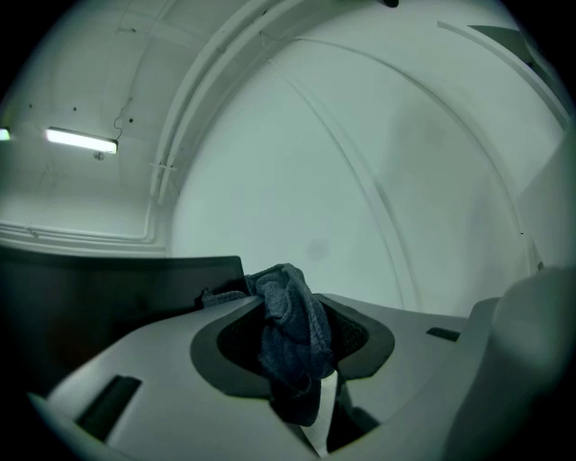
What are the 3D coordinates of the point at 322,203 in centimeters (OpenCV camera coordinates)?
(9.2, -7.0, 35.3)

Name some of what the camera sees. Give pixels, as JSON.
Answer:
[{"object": "cloth", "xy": [292, 334]}]

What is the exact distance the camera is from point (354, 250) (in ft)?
0.957

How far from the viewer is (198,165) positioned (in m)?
1.320

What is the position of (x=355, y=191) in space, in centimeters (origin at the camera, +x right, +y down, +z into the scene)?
(15.8, -9.2, 29.8)

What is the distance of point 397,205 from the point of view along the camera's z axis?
0.775ft

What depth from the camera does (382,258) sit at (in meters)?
0.250

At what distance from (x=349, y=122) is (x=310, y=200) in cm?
25.5

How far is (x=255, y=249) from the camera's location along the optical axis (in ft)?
1.711

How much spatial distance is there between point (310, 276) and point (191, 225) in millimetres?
1342

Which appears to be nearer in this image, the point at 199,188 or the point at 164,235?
the point at 199,188

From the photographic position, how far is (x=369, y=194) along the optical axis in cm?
27.5

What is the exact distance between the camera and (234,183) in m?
0.690

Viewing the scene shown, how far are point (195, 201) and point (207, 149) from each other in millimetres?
560

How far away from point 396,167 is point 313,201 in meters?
0.222

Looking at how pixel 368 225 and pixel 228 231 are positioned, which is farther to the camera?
pixel 228 231

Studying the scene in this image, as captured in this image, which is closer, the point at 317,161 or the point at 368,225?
the point at 368,225

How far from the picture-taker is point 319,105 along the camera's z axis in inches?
14.62
